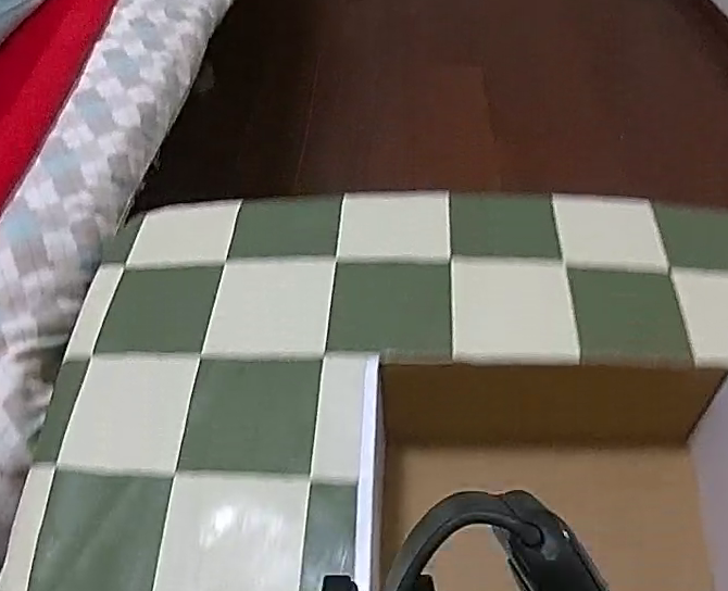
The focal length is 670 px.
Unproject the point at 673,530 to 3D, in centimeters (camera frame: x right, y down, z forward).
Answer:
(15.5, 11.2, 29.2)

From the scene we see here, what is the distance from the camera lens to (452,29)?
62.73 inches

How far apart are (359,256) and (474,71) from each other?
3.766ft

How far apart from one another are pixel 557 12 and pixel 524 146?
0.699 meters

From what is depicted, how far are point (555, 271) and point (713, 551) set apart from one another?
0.665 ft

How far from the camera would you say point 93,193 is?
52.7 cm

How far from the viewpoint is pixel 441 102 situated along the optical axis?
135.4 cm

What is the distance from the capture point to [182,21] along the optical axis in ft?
2.483

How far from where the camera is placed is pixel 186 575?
0.297 metres

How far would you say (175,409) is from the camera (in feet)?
1.193

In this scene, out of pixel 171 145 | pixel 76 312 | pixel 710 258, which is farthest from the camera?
pixel 171 145

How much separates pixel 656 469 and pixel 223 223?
32.6cm

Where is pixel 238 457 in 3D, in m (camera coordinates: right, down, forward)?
(-0.067, 0.084, 0.340)

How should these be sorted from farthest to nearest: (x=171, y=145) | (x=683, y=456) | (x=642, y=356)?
(x=171, y=145) > (x=642, y=356) > (x=683, y=456)

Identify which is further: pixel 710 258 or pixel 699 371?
pixel 710 258

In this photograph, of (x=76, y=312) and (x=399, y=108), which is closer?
(x=76, y=312)

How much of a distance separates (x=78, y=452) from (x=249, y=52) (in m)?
1.414

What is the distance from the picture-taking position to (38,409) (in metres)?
0.394

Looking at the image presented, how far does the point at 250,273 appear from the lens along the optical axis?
43.1 centimetres

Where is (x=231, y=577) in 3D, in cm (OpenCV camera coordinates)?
(-6.4, 13.4, 29.5)

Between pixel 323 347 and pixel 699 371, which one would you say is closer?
pixel 699 371

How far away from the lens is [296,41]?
1593 millimetres

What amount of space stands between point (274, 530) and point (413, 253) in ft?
0.664
